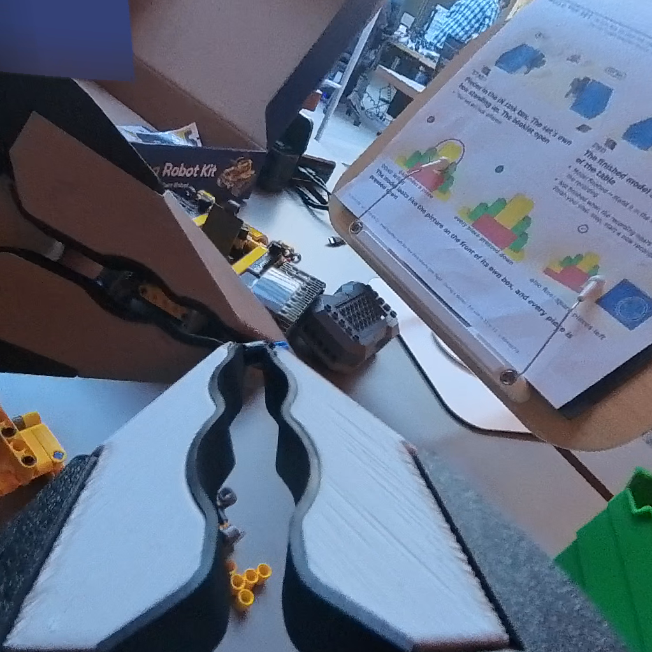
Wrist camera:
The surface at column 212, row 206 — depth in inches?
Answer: 13.8
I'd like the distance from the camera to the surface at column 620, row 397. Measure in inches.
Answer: 14.5
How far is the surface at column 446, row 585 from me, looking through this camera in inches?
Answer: 2.7
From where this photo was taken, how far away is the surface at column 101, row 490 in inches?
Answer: 3.1
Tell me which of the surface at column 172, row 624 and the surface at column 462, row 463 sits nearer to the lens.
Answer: surface at column 172, row 624
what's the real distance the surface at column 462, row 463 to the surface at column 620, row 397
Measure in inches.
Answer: 4.4
